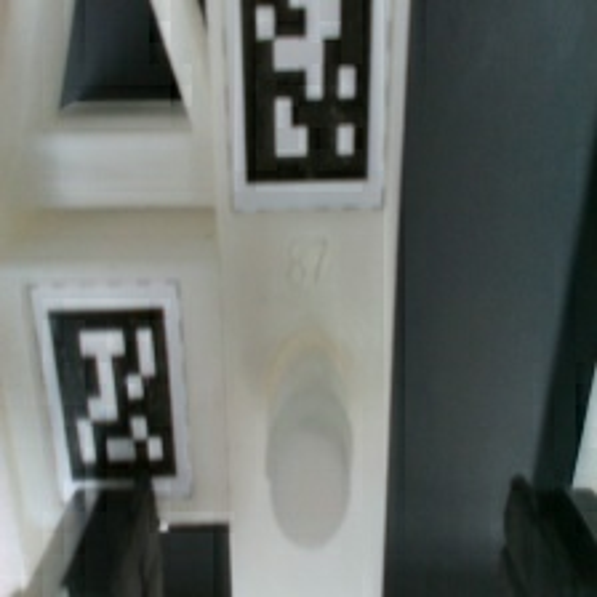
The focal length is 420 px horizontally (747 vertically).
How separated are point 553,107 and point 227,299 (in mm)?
150

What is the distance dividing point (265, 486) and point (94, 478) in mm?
33

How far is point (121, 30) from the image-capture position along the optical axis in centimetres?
15.5

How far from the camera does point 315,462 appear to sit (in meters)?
0.064

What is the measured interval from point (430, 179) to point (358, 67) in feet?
0.365

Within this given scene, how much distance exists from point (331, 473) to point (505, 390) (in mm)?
153

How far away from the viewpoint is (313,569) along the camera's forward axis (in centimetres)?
8.5

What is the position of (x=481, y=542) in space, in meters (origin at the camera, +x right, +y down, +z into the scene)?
(0.087, 0.069, 0.207)

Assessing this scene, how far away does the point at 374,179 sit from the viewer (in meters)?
0.070

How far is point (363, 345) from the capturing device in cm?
7.6

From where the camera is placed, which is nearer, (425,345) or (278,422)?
(278,422)

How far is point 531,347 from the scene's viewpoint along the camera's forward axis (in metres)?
0.186

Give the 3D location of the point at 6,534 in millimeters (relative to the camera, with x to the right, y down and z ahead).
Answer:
(-60, 27, 85)

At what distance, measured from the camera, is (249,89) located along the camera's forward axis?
6.7 centimetres

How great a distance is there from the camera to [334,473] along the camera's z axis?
6.4 cm

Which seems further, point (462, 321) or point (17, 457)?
point (462, 321)

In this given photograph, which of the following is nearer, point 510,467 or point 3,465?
point 3,465

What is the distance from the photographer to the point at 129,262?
0.074 m

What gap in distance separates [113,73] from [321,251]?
12.1 centimetres

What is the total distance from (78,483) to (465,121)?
148 millimetres

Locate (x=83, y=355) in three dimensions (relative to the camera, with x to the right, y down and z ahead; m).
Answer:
(-0.040, 0.006, 0.077)
